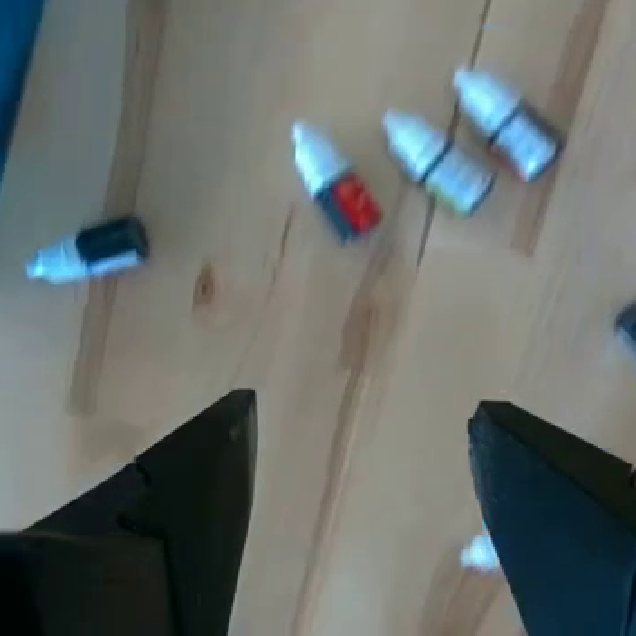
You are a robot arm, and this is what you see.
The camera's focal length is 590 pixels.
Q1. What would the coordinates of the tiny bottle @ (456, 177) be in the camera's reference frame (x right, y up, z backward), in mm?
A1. 53, 51, -216

